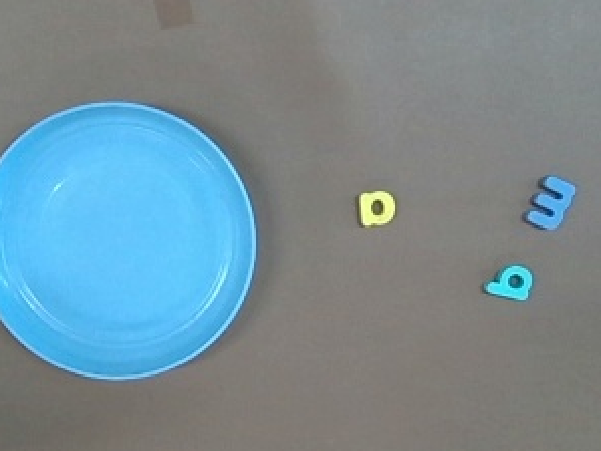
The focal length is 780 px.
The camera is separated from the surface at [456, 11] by 56.6 cm.
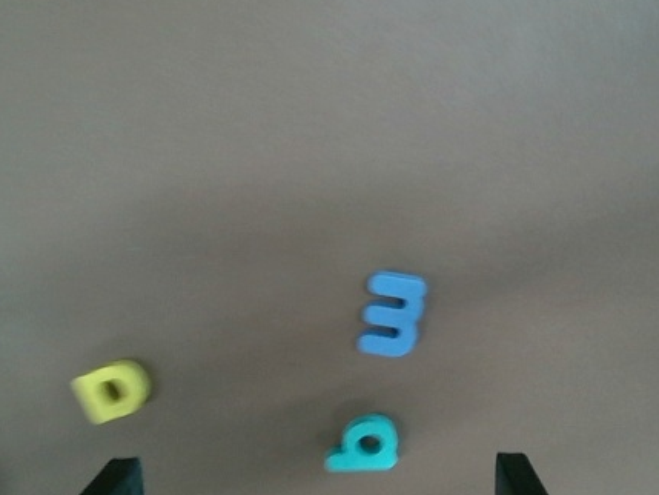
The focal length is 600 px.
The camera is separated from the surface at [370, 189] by 25.0 cm.
